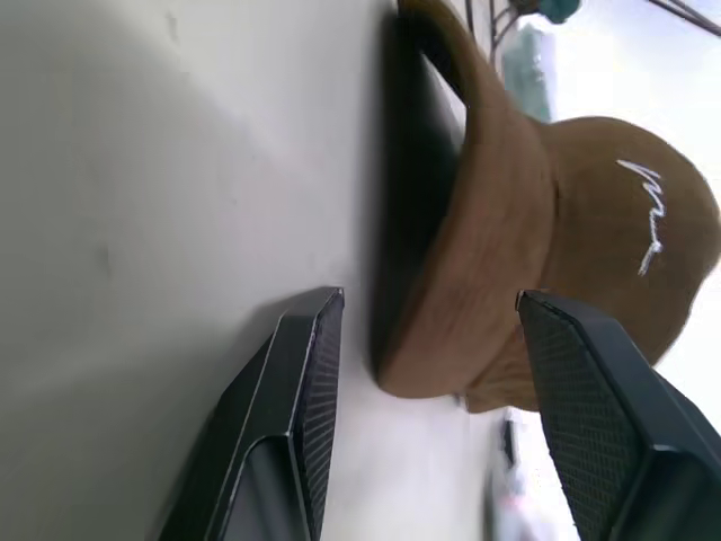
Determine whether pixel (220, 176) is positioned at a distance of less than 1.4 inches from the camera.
No
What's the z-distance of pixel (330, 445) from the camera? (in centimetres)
8.0 centimetres
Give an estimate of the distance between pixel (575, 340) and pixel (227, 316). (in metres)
0.058 metres
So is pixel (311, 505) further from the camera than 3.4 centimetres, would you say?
Yes
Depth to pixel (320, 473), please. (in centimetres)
7.2 centimetres
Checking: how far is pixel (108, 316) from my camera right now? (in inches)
2.4 inches
